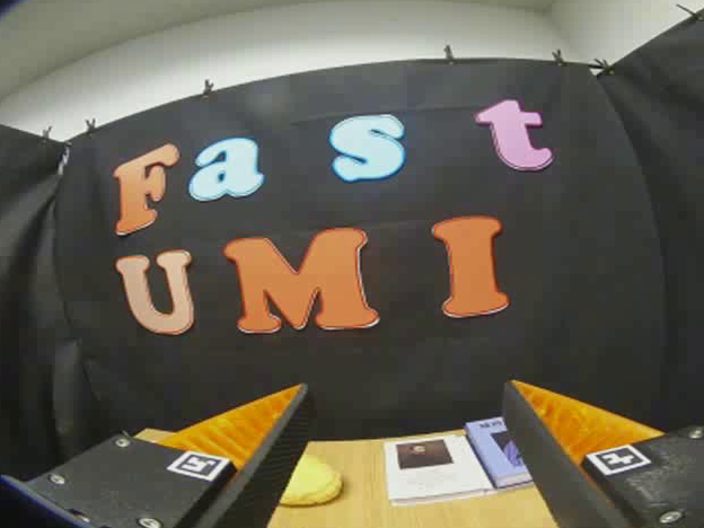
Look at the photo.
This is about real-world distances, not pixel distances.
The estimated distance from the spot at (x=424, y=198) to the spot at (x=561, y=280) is 0.424 m.
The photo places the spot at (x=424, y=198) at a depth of 0.871 m.
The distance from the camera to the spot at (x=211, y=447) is 0.097 m.
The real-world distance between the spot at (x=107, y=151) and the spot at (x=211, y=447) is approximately 1.283 m.
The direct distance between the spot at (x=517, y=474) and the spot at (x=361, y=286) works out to 0.584 m.
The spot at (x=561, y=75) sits 0.845 m from the camera.
